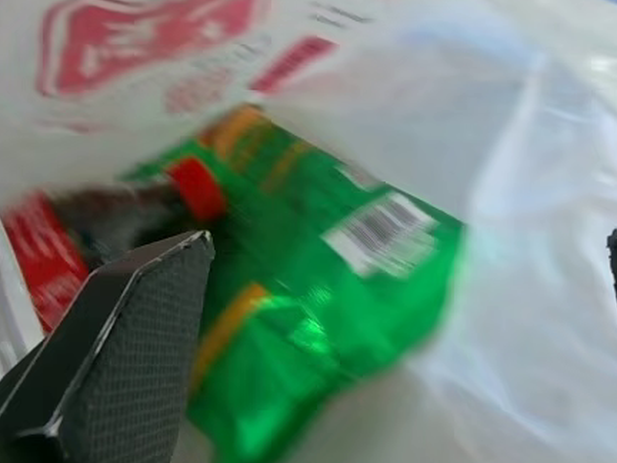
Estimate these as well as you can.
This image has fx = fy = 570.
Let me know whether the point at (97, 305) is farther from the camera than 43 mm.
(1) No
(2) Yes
(2) Yes
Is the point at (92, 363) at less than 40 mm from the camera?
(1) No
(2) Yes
(1) No
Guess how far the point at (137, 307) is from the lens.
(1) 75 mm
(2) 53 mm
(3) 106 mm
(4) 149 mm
(1) 75 mm
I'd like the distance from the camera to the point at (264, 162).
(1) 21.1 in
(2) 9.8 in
(2) 9.8 in
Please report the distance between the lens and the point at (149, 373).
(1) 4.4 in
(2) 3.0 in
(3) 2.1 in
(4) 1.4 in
(2) 3.0 in
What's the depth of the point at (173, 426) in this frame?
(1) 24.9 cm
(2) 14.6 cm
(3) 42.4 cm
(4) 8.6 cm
(4) 8.6 cm
